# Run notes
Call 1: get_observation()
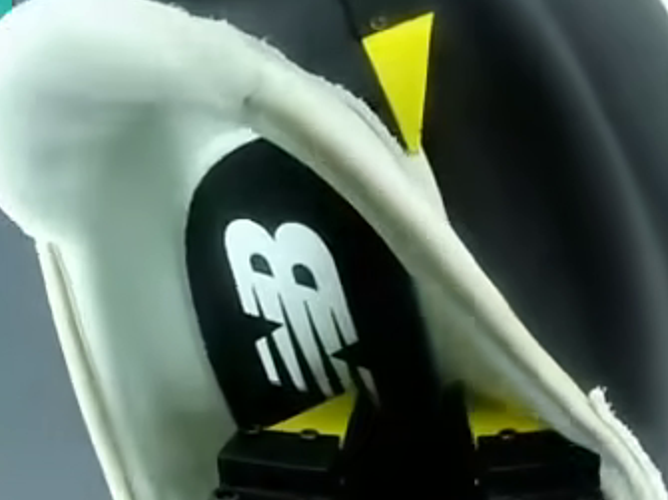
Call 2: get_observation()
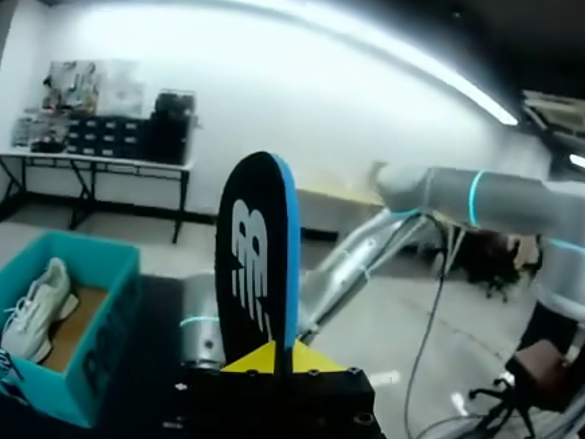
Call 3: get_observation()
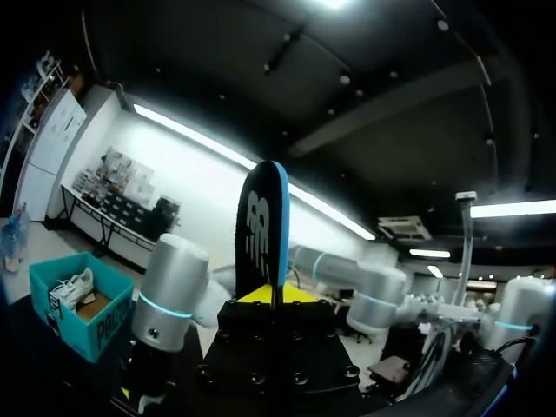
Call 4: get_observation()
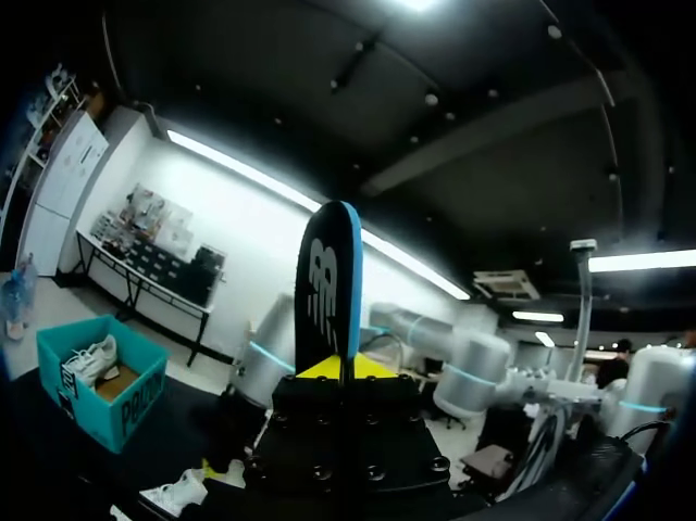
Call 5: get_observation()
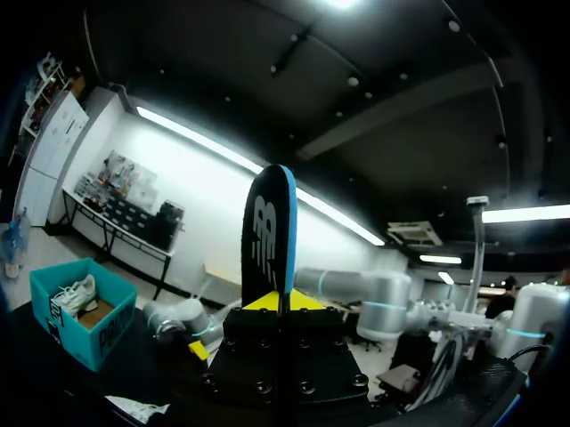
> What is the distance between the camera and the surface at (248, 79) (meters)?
approx. 2.054 m
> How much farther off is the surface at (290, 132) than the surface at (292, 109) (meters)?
approx. 0.496 m
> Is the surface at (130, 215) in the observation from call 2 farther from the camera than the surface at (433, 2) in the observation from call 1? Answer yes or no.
yes
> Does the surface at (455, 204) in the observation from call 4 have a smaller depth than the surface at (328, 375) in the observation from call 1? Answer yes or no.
no
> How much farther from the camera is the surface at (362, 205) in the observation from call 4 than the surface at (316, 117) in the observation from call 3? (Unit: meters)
1.019 m
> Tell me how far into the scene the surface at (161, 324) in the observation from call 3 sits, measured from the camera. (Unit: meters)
approx. 0.190 m
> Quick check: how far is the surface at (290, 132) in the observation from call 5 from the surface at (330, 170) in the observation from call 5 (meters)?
approx. 1.210 m
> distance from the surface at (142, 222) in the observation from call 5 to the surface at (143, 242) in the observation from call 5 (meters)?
approx. 0.295 m
